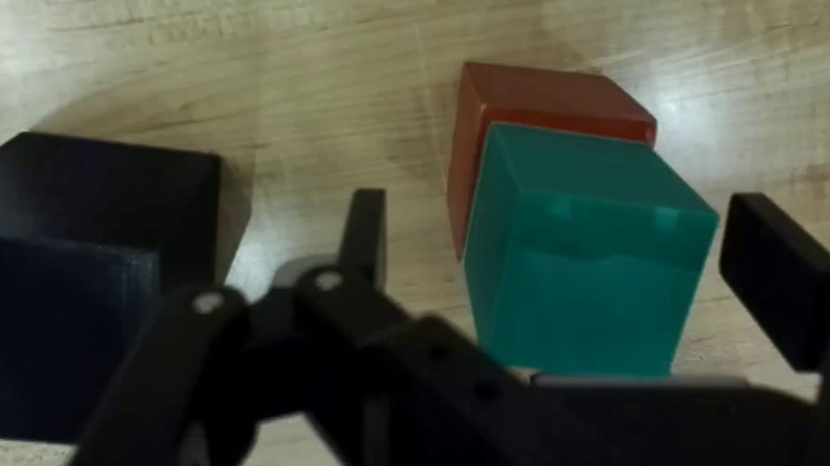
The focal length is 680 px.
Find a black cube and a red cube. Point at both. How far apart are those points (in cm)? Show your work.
Black cube: pixel (44, 245), depth ≈ 17.1 cm
Red cube: pixel (558, 100), depth ≈ 19.7 cm
Gap in the image plane ≈ 13.9 cm
Depth gap = 19.7 - 17.1 = 2.6 cm
Distance = √(gap in the image plane² + depth gap²) = √(13.9² + 2.6²) = 14.1 cm
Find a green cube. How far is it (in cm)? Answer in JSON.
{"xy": [592, 222], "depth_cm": 14.4}
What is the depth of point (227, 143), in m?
0.238
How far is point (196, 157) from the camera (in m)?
0.232
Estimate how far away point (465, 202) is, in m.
0.199
